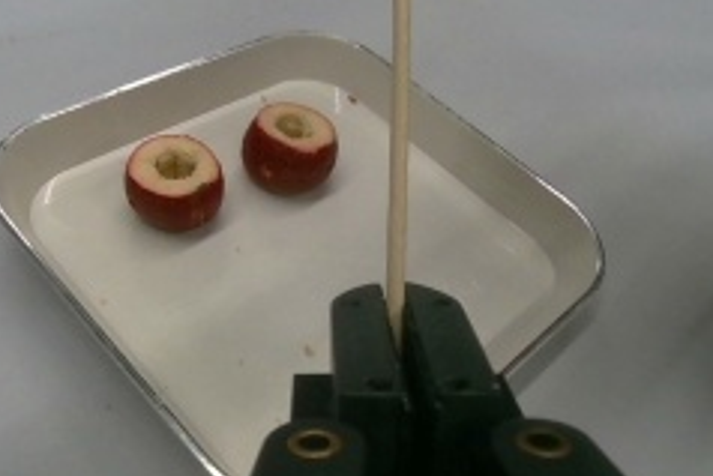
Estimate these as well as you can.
If a crop mistakenly cut the part of the tray at pixel <202, 303> out of the photo, which half was removed, right or left? Return JSON.
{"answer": "left"}
Is it true that the red cored fruit at pixel <175, 187> is anywhere but the right half of the image? Return JSON.
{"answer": "yes"}
